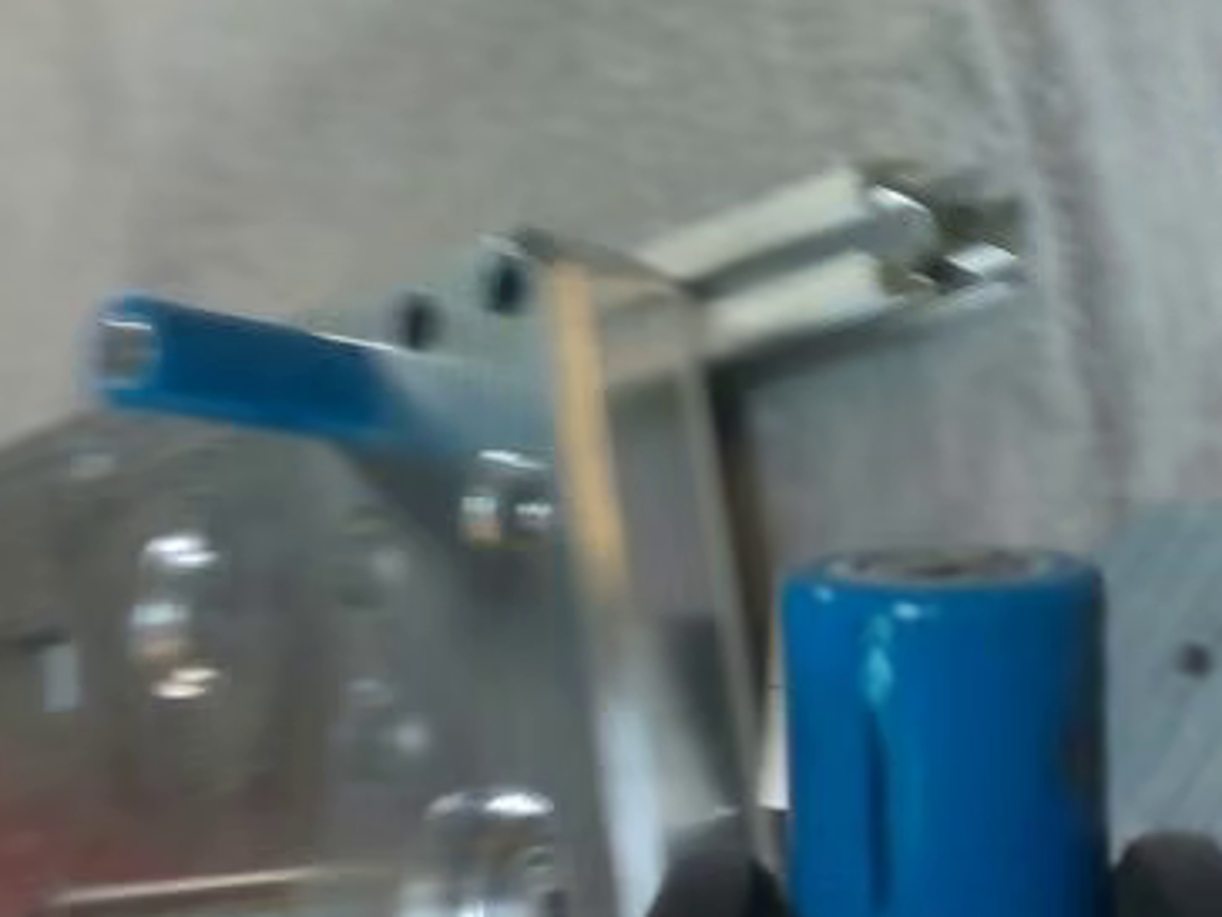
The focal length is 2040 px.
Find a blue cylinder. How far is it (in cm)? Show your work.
Position in the image: (945, 673)
Edge pixels: (795, 851), (1107, 844)
Size in pixels = √((1107 − 795)² + (851 − 844)²) = 312 px
Real size ≈ 1.4 cm
Depth = focal length × real size ÷ size in pixels = 2040 × 1.4 ÷ 312 = 9.2 cm
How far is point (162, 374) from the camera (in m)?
0.326
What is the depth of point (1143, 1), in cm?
34.8
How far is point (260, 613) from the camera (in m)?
0.372
